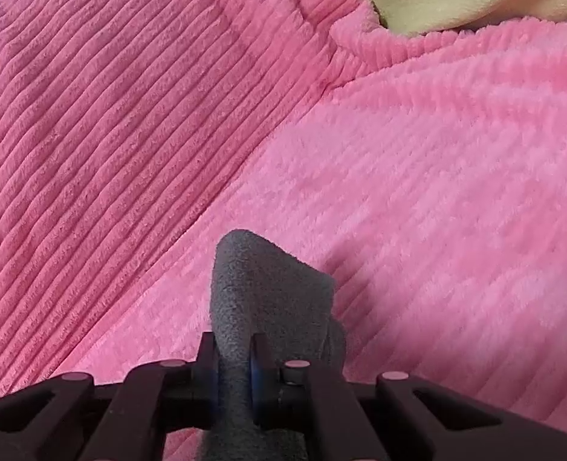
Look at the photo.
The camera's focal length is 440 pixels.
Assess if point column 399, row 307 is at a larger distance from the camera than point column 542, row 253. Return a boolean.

True

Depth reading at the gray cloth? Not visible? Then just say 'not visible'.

Approximately 6.4 inches.

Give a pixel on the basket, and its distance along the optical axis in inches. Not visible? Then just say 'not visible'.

not visible

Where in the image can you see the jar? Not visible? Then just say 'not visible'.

not visible

